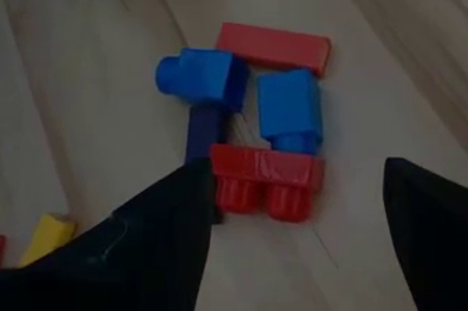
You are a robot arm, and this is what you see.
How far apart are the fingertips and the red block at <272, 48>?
It measures 0.197 m.
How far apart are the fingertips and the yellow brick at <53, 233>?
It measures 0.270 m.
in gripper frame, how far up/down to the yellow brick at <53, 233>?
Go 0.144 m down.
